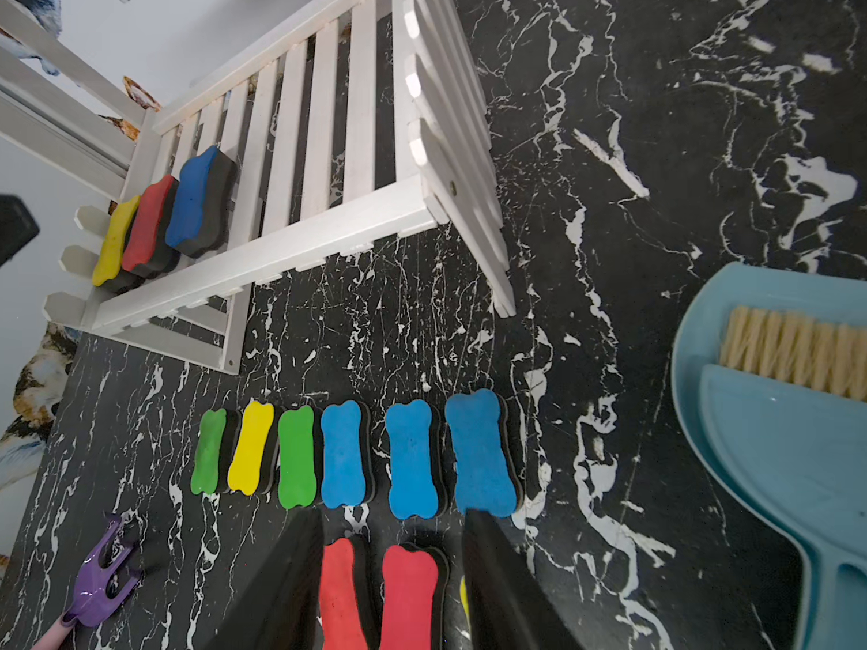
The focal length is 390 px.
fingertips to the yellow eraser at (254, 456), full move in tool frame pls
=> 123 millimeters left, 171 millimeters down, 186 millimeters forward
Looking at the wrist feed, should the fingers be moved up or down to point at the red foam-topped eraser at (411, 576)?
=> Down
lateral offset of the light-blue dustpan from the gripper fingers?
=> 185 millimeters right
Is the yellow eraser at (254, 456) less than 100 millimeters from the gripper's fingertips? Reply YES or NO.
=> NO
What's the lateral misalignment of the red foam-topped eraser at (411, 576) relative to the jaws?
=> 11 millimeters right
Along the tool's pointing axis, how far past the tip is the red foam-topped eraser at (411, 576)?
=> Roughly 85 millimeters
